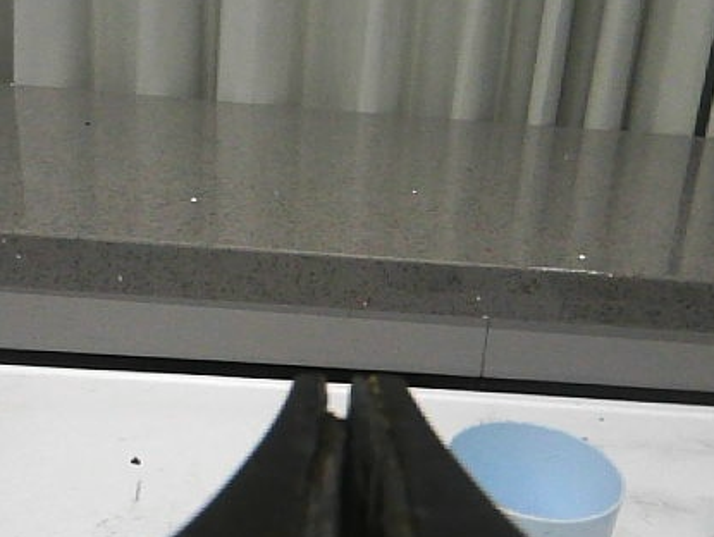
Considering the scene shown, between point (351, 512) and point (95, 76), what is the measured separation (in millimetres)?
1057

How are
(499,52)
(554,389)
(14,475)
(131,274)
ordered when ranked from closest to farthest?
(14,475)
(131,274)
(554,389)
(499,52)

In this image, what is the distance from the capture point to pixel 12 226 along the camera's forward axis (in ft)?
1.875

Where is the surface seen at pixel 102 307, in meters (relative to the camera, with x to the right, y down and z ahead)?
(-0.175, 0.027, 0.584)

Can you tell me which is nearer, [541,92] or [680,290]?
[680,290]

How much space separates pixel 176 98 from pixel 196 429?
0.643 metres

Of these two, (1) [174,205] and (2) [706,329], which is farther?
(1) [174,205]

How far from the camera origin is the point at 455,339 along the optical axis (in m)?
0.601

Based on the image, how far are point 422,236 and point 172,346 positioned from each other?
0.196 m

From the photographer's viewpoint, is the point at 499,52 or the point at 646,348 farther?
the point at 499,52

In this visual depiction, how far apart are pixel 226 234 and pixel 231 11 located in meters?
0.482

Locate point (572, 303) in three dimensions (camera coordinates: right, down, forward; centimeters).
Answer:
(14.8, 2.4, 58.2)

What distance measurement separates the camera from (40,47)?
1031 millimetres

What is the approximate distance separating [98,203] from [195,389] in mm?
167

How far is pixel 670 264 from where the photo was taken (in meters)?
0.604

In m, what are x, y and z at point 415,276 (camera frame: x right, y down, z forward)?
(0.040, 0.005, 0.575)

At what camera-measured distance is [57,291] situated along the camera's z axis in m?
0.578

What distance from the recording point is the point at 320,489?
0.093 metres

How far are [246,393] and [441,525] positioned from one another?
0.507 metres

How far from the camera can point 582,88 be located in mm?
1038

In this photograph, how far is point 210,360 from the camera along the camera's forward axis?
0.601 meters

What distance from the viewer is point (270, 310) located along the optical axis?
1.923 feet

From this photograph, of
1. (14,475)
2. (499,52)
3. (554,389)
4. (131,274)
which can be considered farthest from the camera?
(499,52)
